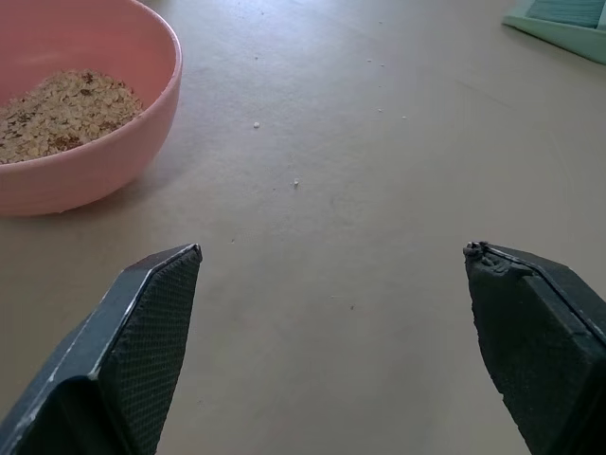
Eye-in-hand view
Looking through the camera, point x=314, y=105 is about 25 centimetres away.
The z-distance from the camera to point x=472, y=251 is 10 centimetres.
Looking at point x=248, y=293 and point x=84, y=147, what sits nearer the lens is point x=84, y=147.
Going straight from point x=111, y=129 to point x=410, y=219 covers 17 centimetres.
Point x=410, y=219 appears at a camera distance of 21 centimetres.
